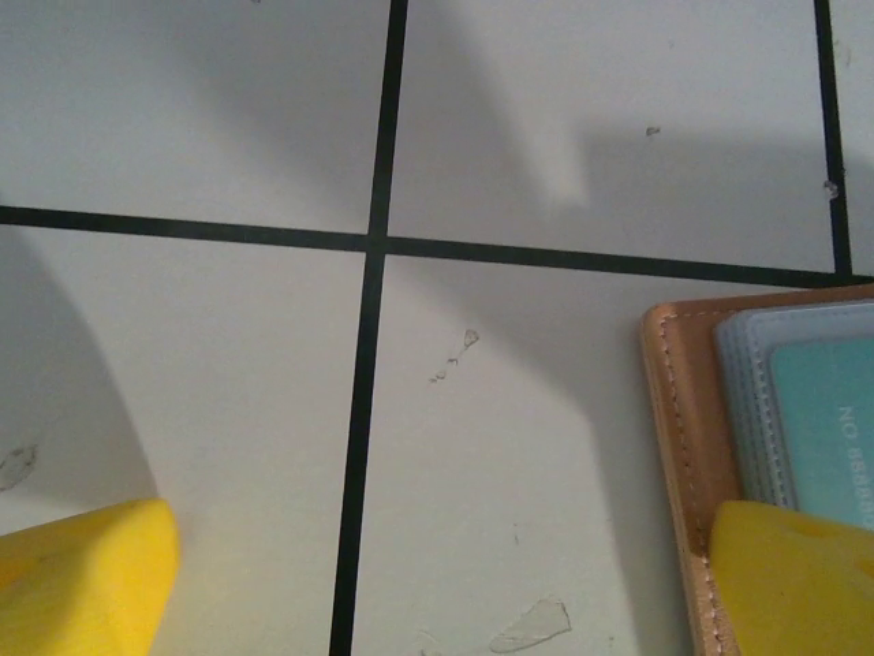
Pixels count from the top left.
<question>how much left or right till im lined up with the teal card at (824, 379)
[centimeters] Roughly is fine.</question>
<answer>7cm to the right.</answer>
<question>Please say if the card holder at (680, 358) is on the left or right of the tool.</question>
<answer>Right.</answer>
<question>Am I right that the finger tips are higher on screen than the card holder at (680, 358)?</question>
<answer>No.</answer>
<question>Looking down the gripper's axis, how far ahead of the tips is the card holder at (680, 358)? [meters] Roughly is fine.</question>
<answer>0.02m.</answer>
